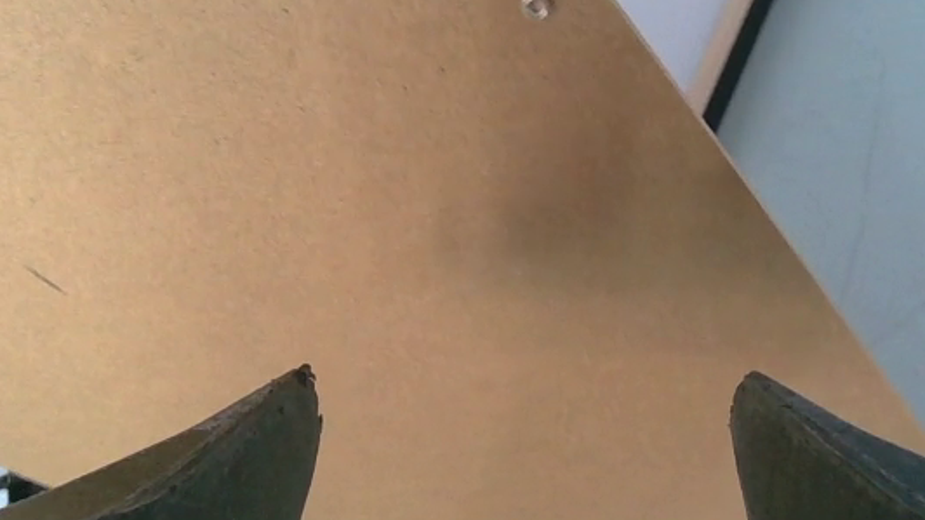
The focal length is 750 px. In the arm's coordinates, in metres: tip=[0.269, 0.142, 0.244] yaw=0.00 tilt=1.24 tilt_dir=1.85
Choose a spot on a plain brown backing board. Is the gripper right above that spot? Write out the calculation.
Plain brown backing board: pixel (209, 148)
Where the gripper would land: (863, 439)
Gap right in the image ~ -0.056 m
Gap up in the image ~ 0.052 m
Image right, in the arm's axes = (cos(yaw), sin(yaw)) = (cos(0.00), sin(0.00)) = (1.000, 0.000)
Image up, in the arm's axes = (-sin(yaw), cos(yaw)) = (0.000, 1.000)
Move = gap right * image right + gap up * image up = -0.056 * (1.000, 0.000) + 0.052 * (0.000, 1.000) = (-0.056, 0.052) m
Goal = tip + move = (0.269, 0.142) + (-0.056, 0.052) = (0.213, 0.194) m
Distance to move = sqrt((-0.056)**2 + 0.052**2) = 0.076 m
Lined up (within 0.02 m)? 0.076 >= 0.02, so no
